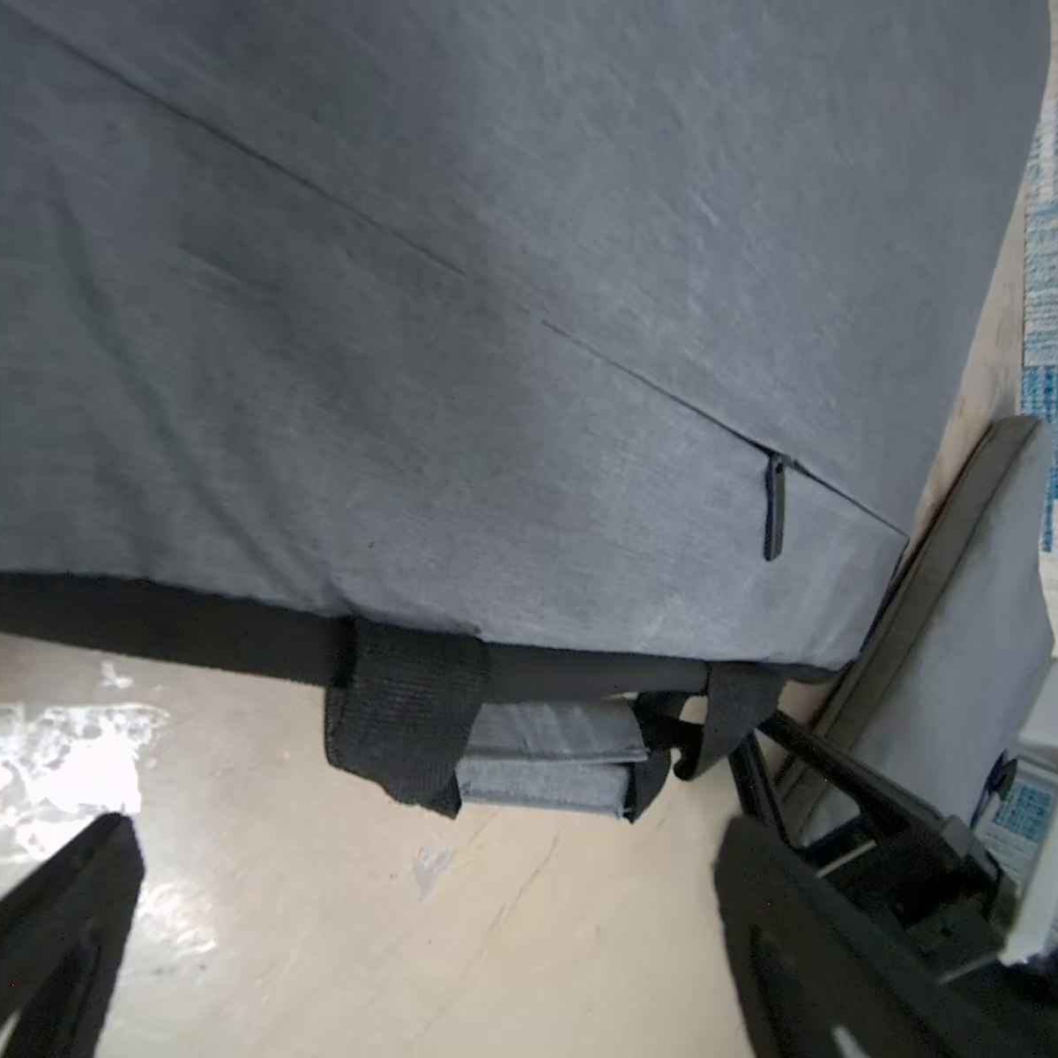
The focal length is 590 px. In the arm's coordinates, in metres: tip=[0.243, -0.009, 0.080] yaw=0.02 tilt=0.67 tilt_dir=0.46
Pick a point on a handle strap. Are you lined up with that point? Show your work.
Handle strap: pixel (402, 725)
Going straight down, the gripper lands at: (342, 746)
Gap right in the image ~ 0.013 m
Gap up in the image ~ 0.002 m
Image right, in the arm's axes = (cos(yaw), sin(yaw)) = (cos(0.02), sin(0.02)) = (1.000, 0.020)
Image up, in the arm's axes = (-sin(yaw), cos(yaw)) = (-0.020, 1.000)
Move = gap right * image right + gap up * image up = 0.013 * (1.000, 0.020) + 0.002 * (-0.020, 1.000) = (0.013, 0.002) m
Target = tip + move = (0.243, -0.009) + (0.013, 0.002) = (0.256, -0.007) m
Distance to move = sqrt(0.013**2 + 0.002**2) = 0.013 m
Lined up (within 0.02 m)? 0.013 < 0.02, so yes
